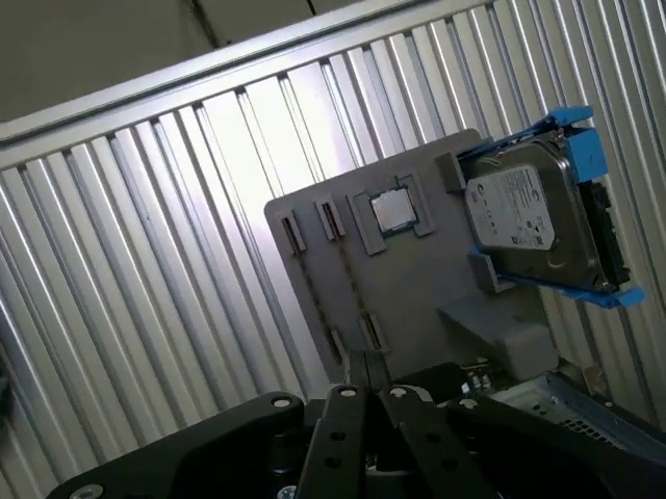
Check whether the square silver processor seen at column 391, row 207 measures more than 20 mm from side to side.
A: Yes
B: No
A
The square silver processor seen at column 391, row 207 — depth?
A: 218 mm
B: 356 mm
B
